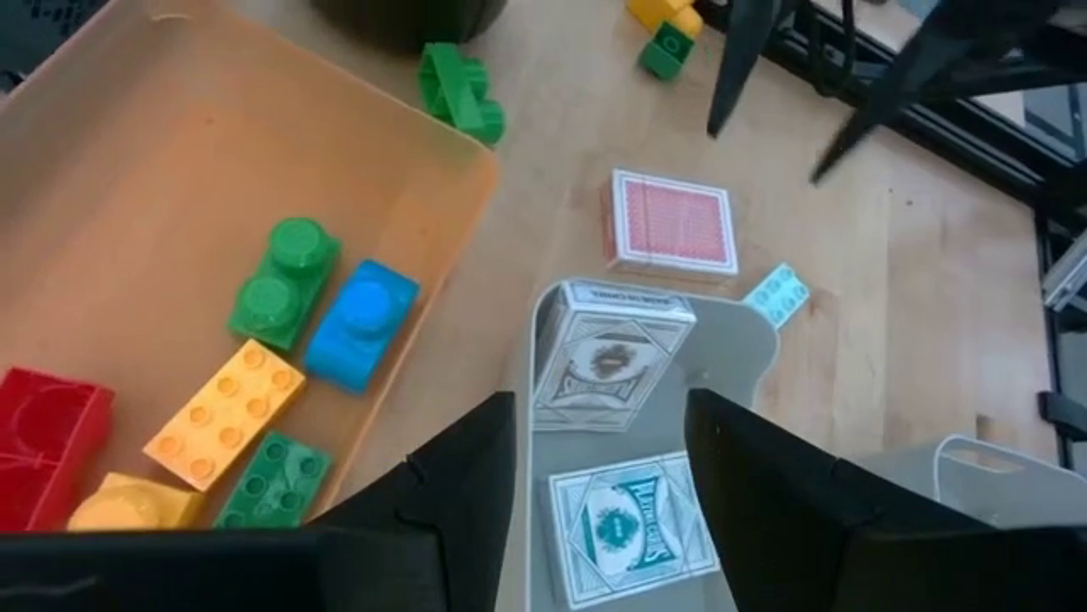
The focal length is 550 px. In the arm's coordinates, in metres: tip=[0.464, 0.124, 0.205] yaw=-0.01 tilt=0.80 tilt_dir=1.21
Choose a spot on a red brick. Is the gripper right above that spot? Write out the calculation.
Red brick: at (43, 447)
Going straight down, the gripper lands at: (439, 489)
Offset right in the picture ≈ -0.159 m
Offset up in the picture ≈ 0.007 m
Picture right, in the arm's axes = (cos(yaw), sin(yaw)) = (cos(-0.01), sin(-0.01)) = (1.000, -0.010)
Picture up, in the arm's axes = (-sin(yaw), cos(yaw)) = (0.010, 1.000)
Move = offset right × picture right + offset up × picture up = -0.159 × (1.000, -0.010) + 0.007 × (0.010, 1.000) = (-0.159, 0.009) m
Goal = tip + move = (0.464, 0.124) + (-0.159, 0.009) = (0.305, 0.133) m
Length of the move = √((-0.159)² + 0.009²) = 0.159 m
Lined up (within 0.02 m)? 0.159 ≥ 0.02, so no
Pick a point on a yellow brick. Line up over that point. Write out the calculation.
Yellow brick: at (226, 412)
Going straight down, the gripper lands at: (439, 489)
Offset right in the picture ≈ -0.102 m
Offset up in the picture ≈ 0.028 m
Picture right, in the arm's axes = (cos(yaw), sin(yaw)) = (cos(-0.01), sin(-0.01)) = (1.000, -0.010)
Picture up, in the arm's axes = (-sin(yaw), cos(yaw)) = (0.010, 1.000)
Move = offset right × picture right + offset up × picture up = -0.102 × (1.000, -0.010) + 0.028 × (0.010, 1.000) = (-0.102, 0.029) m
Goal = tip + move = (0.464, 0.124) + (-0.102, 0.029) = (0.362, 0.153) m
Length of the move = √((-0.102)² + 0.029²) = 0.106 m
Lined up before moving (within 0.02 m)? 0.106 ≥ 0.02, so no
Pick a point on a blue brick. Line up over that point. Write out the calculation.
Blue brick: at (362, 318)
Going straight down, the gripper lands at: (439, 489)
Offset right in the picture ≈ -0.049 m
Offset up in the picture ≈ 0.068 m
Picture right, in the arm's axes = (cos(yaw), sin(yaw)) = (cos(-0.01), sin(-0.01)) = (1.000, -0.010)
Picture up, in the arm's axes = (-sin(yaw), cos(yaw)) = (0.010, 1.000)
Move = offset right × picture right + offset up × picture up = -0.049 × (1.000, -0.010) + 0.068 × (0.010, 1.000) = (-0.048, 0.068) m
Goal = tip + move = (0.464, 0.124) + (-0.048, 0.068) = (0.416, 0.192) m
Length of the move = √((-0.048)² + 0.068²) = 0.083 m
Lined up before moving (within 0.02 m)? 0.083 ≥ 0.02, so no
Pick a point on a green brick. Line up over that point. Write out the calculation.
Green brick: at (282, 281)
Going straight down, the gripper lands at: (439, 489)
Offset right in the picture ≈ -0.087 m
Offset up in the picture ≈ 0.087 m
Picture right, in the arm's axes = (cos(yaw), sin(yaw)) = (cos(-0.01), sin(-0.01)) = (1.000, -0.010)
Picture up, in the arm's axes = (-sin(yaw), cos(yaw)) = (0.010, 1.000)
Move = offset right × picture right + offset up × picture up = -0.087 × (1.000, -0.010) + 0.087 × (0.010, 1.000) = (-0.086, 0.088) m
Goal = tip + move = (0.464, 0.124) + (-0.086, 0.088) = (0.378, 0.212) m
Length of the move = √((-0.086)² + 0.088²) = 0.123 m
Lined up before moving (within 0.02 m)? 0.123 ≥ 0.02, so no
